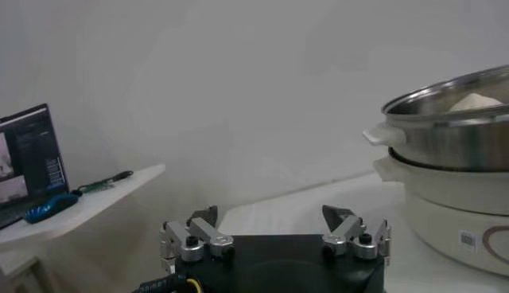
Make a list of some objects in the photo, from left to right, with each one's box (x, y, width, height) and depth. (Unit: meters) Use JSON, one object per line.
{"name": "black laptop", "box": [0, 104, 69, 125], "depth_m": 0.719}
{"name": "blue computer mouse", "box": [25, 193, 54, 31], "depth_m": 0.515}
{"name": "white electric steamer pot", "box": [363, 65, 146, 211], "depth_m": 0.307}

